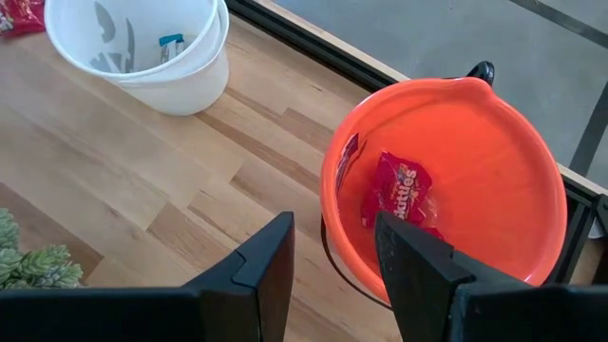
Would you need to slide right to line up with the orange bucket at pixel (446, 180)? Yep
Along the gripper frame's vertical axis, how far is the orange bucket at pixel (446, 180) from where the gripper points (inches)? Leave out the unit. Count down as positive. 2.5
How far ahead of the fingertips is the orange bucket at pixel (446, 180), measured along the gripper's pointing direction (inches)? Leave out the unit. 7.7
